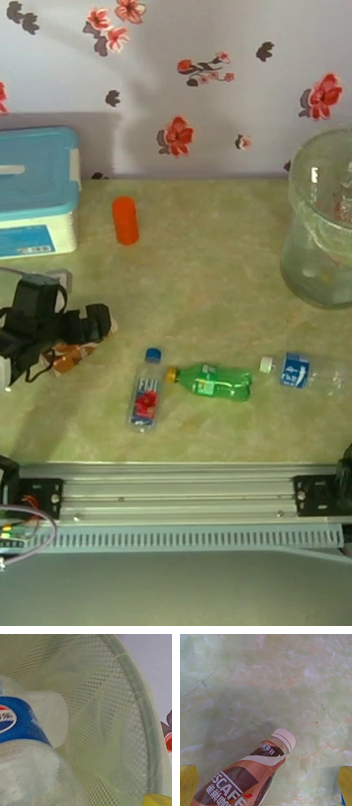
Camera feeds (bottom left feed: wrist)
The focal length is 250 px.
Of the bin at 91,687 and point 161,752, nearest the camera position is point 161,752.
The photo places point 150,729 at a depth of 148 mm.
The distance separating the bin at 91,687 and point 93,702 is roughly 11 mm.
The segment joining point 95,653 and point 161,752 has a length of 78 mm.
Seen from the camera, point 112,707 lies at a depth of 167 mm.
Of the pair point 60,657 and point 119,712, the one farther out is point 60,657.
Point 95,653 appears at a camera distance of 171 mm.
